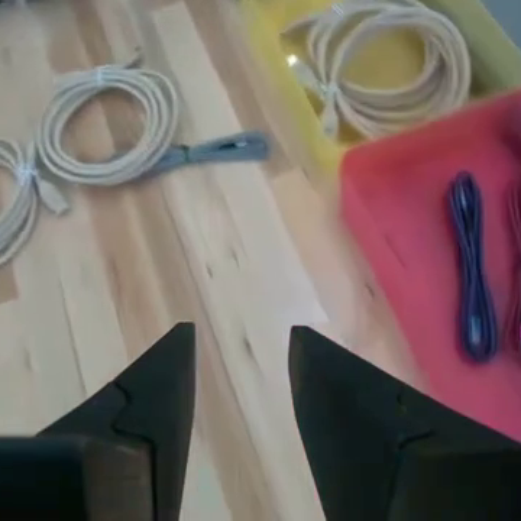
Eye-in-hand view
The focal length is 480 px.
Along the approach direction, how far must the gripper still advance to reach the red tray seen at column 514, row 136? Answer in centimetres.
34.1
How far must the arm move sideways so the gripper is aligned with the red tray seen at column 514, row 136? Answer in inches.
right: 10.6
